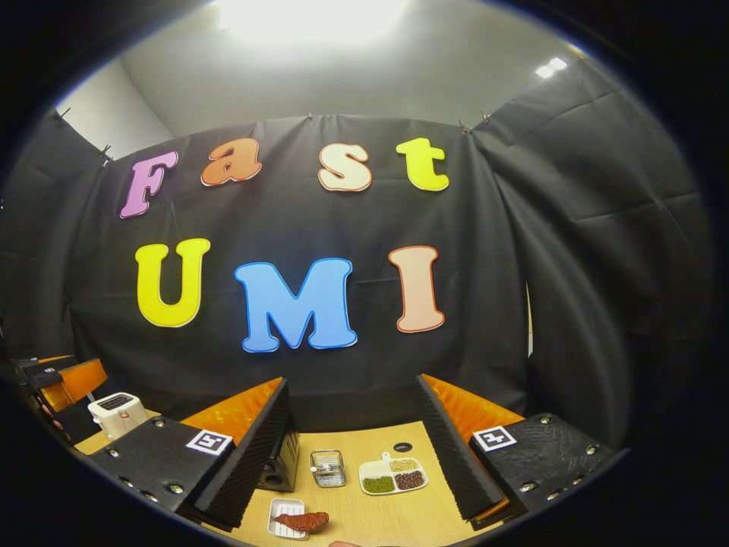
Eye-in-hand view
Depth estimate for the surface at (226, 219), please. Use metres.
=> 0.670 metres.
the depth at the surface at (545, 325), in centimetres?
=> 55.2 centimetres.
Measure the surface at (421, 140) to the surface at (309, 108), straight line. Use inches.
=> 22.2 inches.
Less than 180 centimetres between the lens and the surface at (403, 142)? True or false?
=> True.
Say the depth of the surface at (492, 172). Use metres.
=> 0.785 metres.
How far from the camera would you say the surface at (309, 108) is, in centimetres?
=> 88.6 centimetres.
